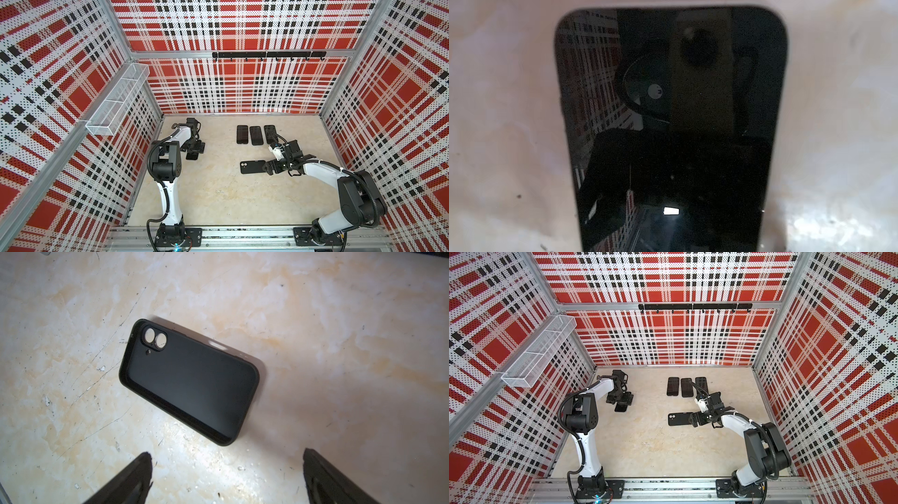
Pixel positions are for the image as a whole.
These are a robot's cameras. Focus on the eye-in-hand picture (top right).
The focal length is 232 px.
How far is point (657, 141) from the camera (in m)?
0.088
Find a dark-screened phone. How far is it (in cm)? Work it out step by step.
Position in the image: (670, 146)
Edges: (572, 174), (769, 174)
Size in the image = 769 - 572 = 197 px
Actual size ~ 7.8 cm
Distance = focal length * actual size / size in the image = 232 * 7.8 / 197 = 9.2 cm
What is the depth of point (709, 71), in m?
0.079
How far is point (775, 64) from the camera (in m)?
0.076
